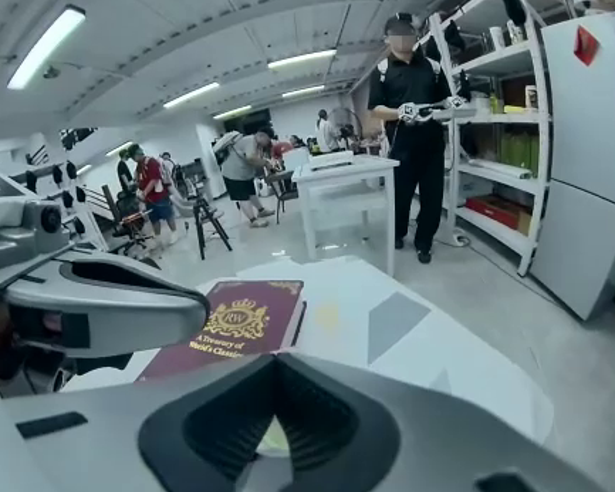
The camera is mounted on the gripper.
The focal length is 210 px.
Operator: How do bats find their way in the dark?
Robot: Many bats make high-pitched sounds and listen for the echoes.
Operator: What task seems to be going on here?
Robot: A robot seems to be getting ready to handle a book on a white table, while a person in black stands nearby holding a device.
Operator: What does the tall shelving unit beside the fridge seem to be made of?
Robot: White-painted metal
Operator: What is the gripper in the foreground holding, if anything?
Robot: Nothing that can be clearly seen
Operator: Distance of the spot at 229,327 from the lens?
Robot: It's roughly 0.235 m from the lens.
